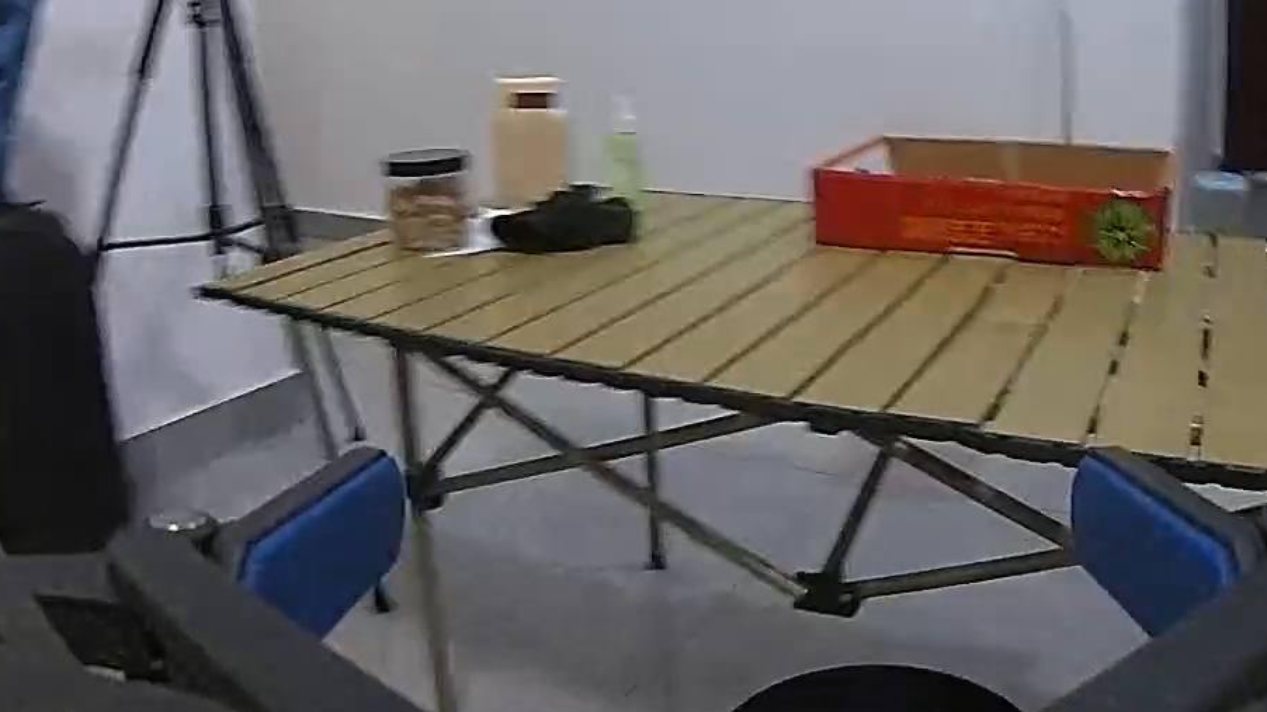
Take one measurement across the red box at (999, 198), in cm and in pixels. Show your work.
Real span: about 32.6 cm
Opposite edges: (813, 184), (1168, 211)
Span in the image = sqrt((1168 - 813)^2 + (211 - 184)^2) = 356 px
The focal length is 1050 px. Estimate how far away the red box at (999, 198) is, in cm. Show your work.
Depth = focal length * real span / span in the image = 1050 * 32.6 / 356 = 96.2 cm
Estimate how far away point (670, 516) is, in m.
0.768
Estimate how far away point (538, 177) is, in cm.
116.2
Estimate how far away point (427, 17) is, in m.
2.894
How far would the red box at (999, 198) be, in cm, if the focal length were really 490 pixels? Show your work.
Depth = focal length * real span / span in the image = 490 * 32.6 / 356 = 44.9 cm
